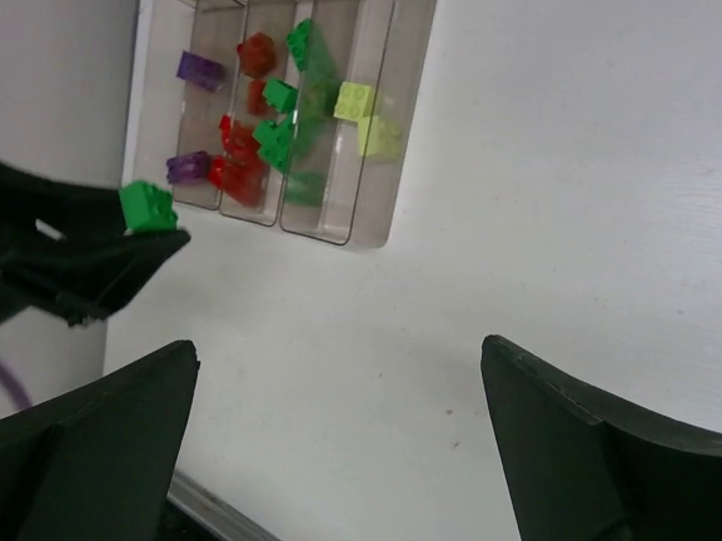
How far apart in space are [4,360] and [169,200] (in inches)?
20.82

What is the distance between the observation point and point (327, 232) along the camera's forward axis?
0.480 m

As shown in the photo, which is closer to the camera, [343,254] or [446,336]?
[446,336]

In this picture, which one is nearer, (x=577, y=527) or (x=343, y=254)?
(x=577, y=527)

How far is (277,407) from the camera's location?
519 mm

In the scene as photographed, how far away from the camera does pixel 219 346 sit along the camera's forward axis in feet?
1.871

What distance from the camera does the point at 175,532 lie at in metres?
0.577

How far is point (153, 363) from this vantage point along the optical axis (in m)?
0.119

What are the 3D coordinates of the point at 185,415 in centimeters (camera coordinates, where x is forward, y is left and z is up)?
(13.8, 5.0, -4.1)

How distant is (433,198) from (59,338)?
64.2cm

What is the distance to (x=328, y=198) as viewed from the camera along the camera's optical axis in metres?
0.479

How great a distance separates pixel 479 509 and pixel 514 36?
14.59 inches

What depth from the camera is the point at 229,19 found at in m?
0.533

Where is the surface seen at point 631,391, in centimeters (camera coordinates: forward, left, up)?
(33.4, -18.4, -8.2)

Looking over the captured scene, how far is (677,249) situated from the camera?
1.048 ft

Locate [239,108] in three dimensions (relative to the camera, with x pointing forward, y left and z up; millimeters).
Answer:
(519, 127, 169)

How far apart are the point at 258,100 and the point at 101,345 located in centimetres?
53.2

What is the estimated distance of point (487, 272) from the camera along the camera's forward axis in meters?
0.391

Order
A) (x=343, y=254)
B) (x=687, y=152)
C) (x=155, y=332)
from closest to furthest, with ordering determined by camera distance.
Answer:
(x=687, y=152), (x=343, y=254), (x=155, y=332)

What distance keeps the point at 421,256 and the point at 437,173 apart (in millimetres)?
70

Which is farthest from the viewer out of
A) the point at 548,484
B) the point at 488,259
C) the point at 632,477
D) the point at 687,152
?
the point at 488,259

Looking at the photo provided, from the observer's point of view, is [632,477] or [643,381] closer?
[632,477]

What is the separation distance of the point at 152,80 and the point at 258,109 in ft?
0.469
